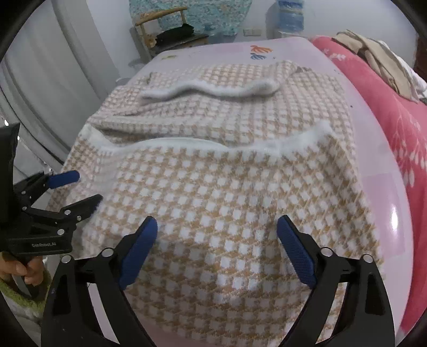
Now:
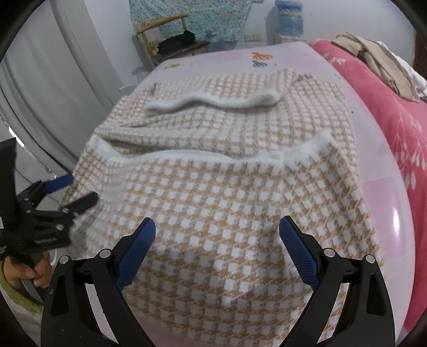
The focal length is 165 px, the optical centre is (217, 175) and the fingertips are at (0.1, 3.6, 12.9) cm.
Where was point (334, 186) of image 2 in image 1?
[333, 178]
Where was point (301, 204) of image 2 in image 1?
[298, 196]
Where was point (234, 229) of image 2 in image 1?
[227, 221]
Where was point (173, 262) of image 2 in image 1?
[162, 255]
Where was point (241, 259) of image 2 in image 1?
[235, 253]
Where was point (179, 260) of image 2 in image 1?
[168, 253]
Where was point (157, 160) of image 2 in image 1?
[149, 148]
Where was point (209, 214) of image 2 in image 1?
[201, 204]
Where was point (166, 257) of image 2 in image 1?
[155, 250]
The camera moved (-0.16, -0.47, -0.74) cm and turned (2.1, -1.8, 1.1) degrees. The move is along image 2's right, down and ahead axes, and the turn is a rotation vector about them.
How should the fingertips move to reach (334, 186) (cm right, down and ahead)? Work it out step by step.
Match in image 1: (333, 178)
Lens distortion: too large to triangulate
Estimated depth: about 11.6 cm
Right of the camera: about 10.0 cm
Down from the camera: about 0.9 cm
From the fingertips = (right, down, depth) - fingertips = (10.0, 0.9, 11.6) - (0.1, 3.6, 12.9) = (9.9, -2.7, -1.3) cm
Between the fingers? no
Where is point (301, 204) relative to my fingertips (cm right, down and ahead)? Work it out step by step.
Match in image 1: (298, 196)
Lens distortion: too large to triangulate
Estimated depth: about 12.2 cm
Right of the camera: about 6.9 cm
Down from the camera: about 2.4 cm
From the fingertips = (right, down, depth) - fingertips = (6.9, 2.4, 12.2) - (0.1, 3.6, 12.9) = (6.8, -1.2, -0.7) cm
Between the fingers? no
